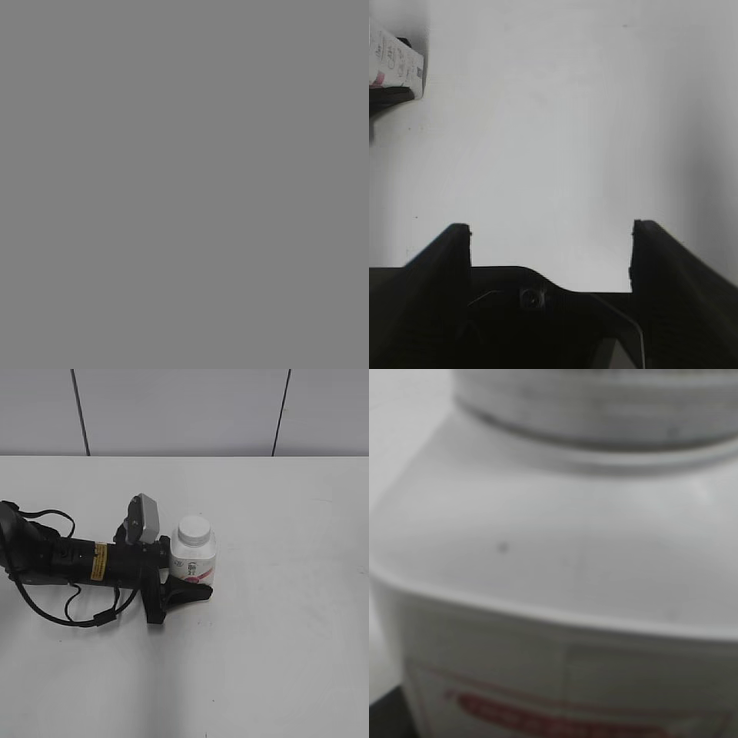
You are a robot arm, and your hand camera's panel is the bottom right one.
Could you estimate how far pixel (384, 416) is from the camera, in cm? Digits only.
27.5

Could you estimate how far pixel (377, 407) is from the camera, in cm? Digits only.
28.1

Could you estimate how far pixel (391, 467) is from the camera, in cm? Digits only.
23.4

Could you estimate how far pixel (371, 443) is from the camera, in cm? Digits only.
24.8

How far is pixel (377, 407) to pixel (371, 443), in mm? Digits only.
51

